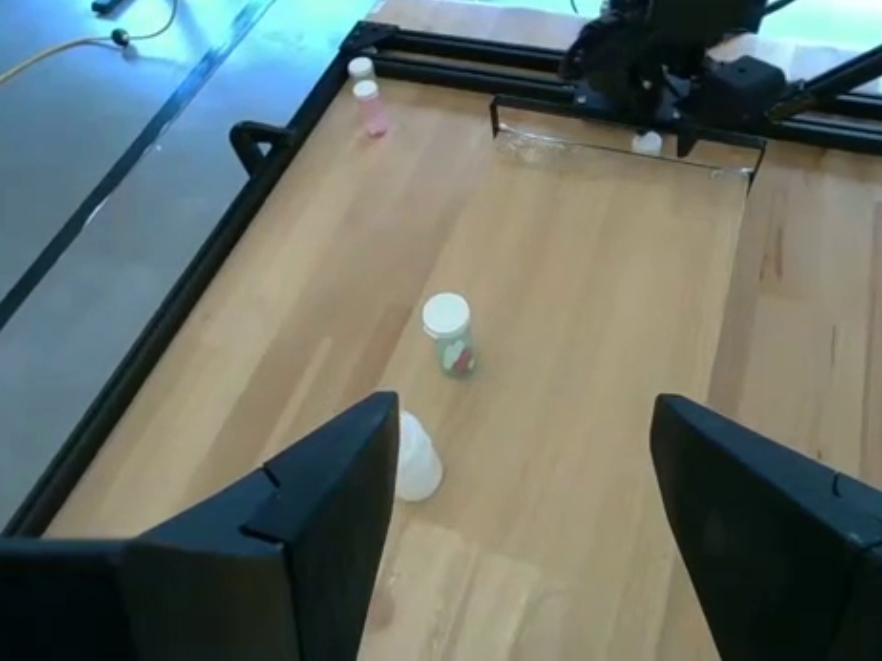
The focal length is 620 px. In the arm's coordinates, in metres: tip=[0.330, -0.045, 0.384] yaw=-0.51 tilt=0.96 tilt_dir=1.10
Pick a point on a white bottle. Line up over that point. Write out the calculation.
White bottle: pixel (449, 333)
Spot straight below the gripper: (520, 639)
Offset right in the picture ≈ -0.032 m
Offset up in the picture ≈ 0.144 m
Picture right, in the arm's axes = (cos(yaw), sin(yaw)) = (cos(-0.51), sin(-0.51)) = (0.873, -0.488)
Picture up, in the arm's axes = (-sin(yaw), cos(yaw)) = (0.488, 0.873)
Move = offset right × picture right + offset up × picture up = -0.032 × (0.873, -0.488) + 0.144 × (0.488, 0.873) = (0.042, 0.141) m
Target = tip + move = (0.330, -0.045) + (0.042, 0.141) = (0.372, 0.096) m
Length of the move = √(0.042² + 0.141²) = 0.147 m
Lined up before moving (within 0.02 m)? 0.147 ≥ 0.02, so no
